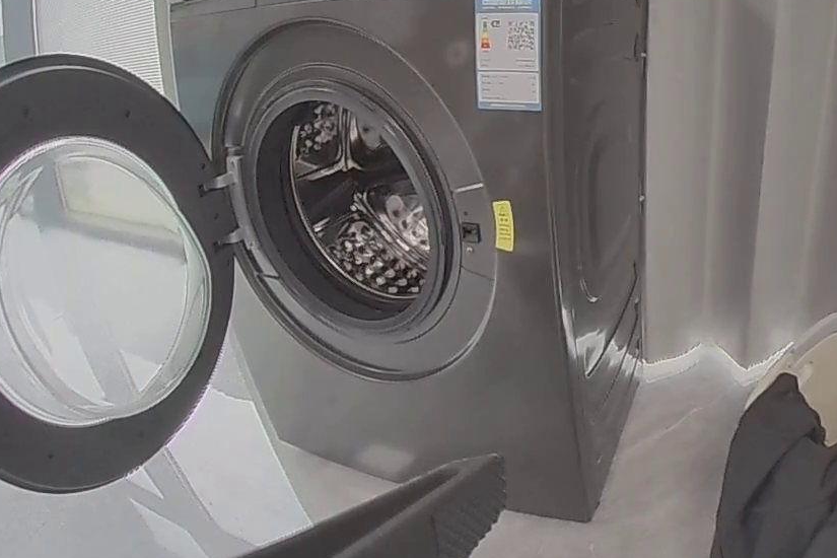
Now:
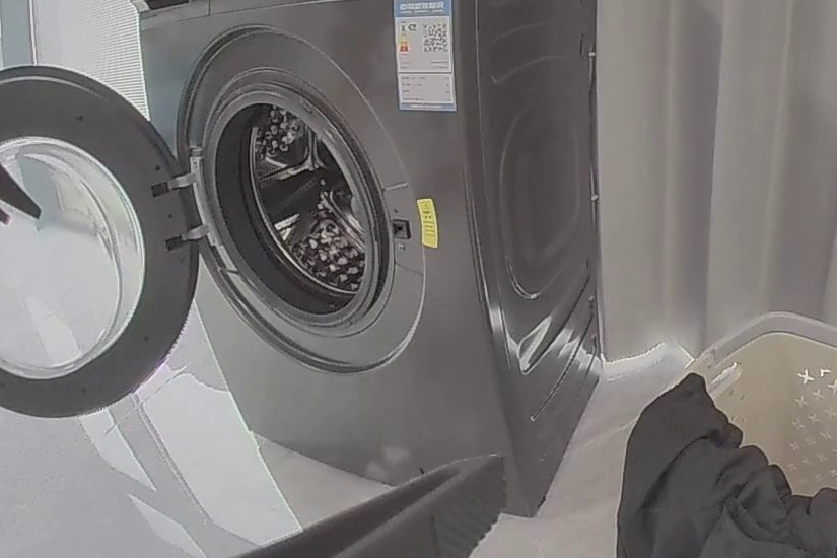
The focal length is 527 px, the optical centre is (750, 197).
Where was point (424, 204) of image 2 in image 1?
[500, 206]
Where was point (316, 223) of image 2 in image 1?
[348, 225]
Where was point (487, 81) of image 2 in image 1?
[567, 81]
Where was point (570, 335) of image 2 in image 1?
[620, 338]
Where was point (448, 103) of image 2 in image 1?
[533, 103]
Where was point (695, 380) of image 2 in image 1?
[788, 380]
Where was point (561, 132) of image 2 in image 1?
[620, 133]
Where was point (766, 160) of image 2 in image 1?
[810, 162]
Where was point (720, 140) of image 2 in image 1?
[770, 142]
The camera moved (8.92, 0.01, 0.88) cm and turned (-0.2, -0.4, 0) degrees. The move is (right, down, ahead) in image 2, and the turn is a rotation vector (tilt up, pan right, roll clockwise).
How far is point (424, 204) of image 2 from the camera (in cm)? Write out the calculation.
In image 1: (500, 206)
Lens distortion: too large to triangulate
Depth by eye ≈ 49.3 cm
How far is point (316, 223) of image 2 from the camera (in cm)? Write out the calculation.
In image 1: (348, 225)
Lens distortion: too large to triangulate
Depth by eye ≈ 72.1 cm
